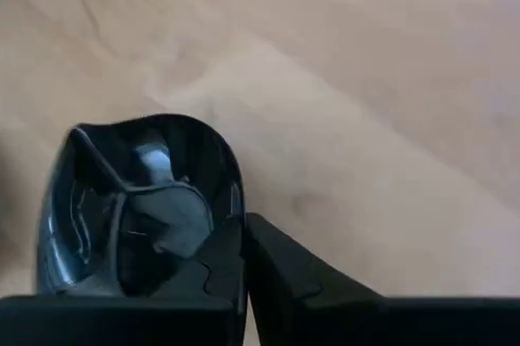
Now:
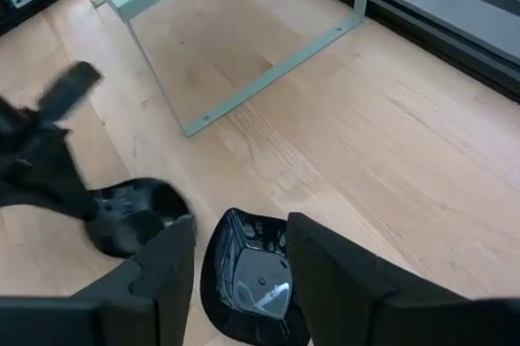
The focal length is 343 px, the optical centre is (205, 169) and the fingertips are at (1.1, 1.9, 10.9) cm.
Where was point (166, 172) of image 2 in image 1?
out of view
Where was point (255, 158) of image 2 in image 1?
[100, 21]
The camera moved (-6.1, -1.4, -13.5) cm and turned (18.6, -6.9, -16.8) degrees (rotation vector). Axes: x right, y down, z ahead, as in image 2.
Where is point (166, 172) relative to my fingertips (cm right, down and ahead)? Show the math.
Match in image 1: out of view, so can't triangulate
Depth ≈ 33.4 cm
Right of the camera = (x - centre x) × depth / focal length = (166 - 205) × 33.4 / 343 = -3.8 cm
Down from the camera = (y - centre y) × depth / focal length = (172 - 169) × 33.4 / 343 = 0.3 cm
From the fingertips = (right, down, depth) - fingertips = (-3.8, 0.3, 33.4) - (1.1, 1.9, 10.9) = (-4.9, -1.6, 22.5) cm
Is that point where the fingertips would close? no
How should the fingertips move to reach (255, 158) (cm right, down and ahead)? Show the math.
Match in image 1: (100, 21)
Lens distortion: small
With the camera's turn undone = (100, 21) rotated by (-18.6, 6.9, 16.8) degrees = (177, 126)
Parallax in x = 177 - 255 = -78 px
Pixels from centre = 177 - 205 = -28 px
Depth = (focal length × move right - pixels from centre × move ahead) / parallax = (343 × (-6.1) - (-28) × (-13.5)) / (-78) = (-2092.3 - 378) / (-78) = -2470.3 / (-78) = 31.7 cm
Right of the camera = (x - centre x) × depth / focal length = (255 - 205) × 31.7 / 343 = 4.6 cm
Down from the camera = (y - centre y) × depth / focal length = (158 - 169) × 31.7 / 343 = -1.0 cm
From the fingertips = (right, down, depth) - fingertips = (4.6, -1.0, 31.7) - (1.1, 1.9, 10.9) = (3.5, -2.9, 20.8) cm
Is that point where the fingertips would close? no
